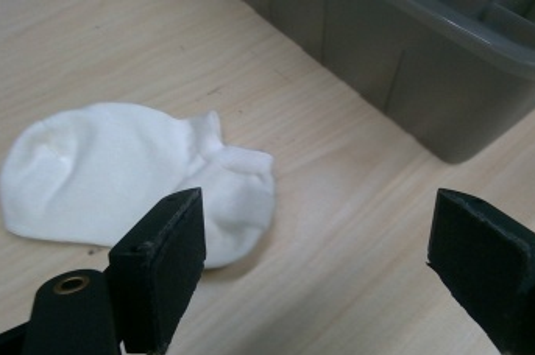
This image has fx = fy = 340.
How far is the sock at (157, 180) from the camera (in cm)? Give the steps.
True size ~ 14.2 cm
Edges: (9, 155), (275, 201)
Size in pixels = sqrt((275 - 9)**2 + (201 - 155)**2) = 270 px
Distance = focal length * true size / size in pixels = 340 * 14.2 / 270 = 17.9 cm
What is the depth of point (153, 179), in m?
0.182
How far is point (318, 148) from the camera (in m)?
0.200
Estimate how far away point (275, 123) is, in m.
0.209
